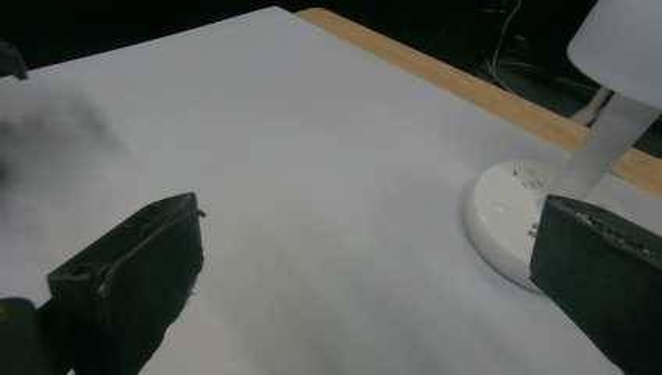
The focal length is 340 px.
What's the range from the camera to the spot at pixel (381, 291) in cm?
24.0 cm

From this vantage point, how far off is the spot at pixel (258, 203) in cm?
29.0 cm

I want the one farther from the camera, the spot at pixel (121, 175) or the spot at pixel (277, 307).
the spot at pixel (121, 175)

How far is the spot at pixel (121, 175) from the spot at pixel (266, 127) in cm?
14.5 cm

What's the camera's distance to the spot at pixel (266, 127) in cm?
36.3 cm

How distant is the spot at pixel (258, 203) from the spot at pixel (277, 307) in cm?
9.4 cm

